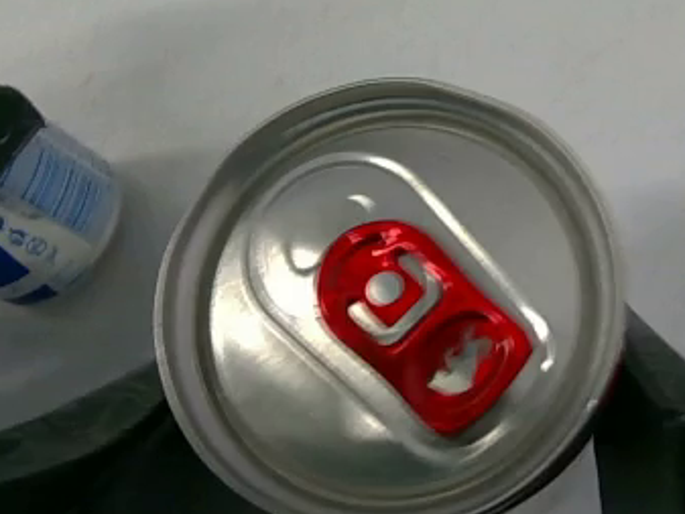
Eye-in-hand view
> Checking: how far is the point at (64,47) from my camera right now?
Its depth is about 30.3 cm.
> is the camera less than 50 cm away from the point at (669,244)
yes
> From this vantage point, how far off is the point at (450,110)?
Somewhere near 9.5 cm.
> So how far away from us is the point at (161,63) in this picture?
Looks like 28.6 cm.
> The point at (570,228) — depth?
That's 9.1 cm.
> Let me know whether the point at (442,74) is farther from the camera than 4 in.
yes
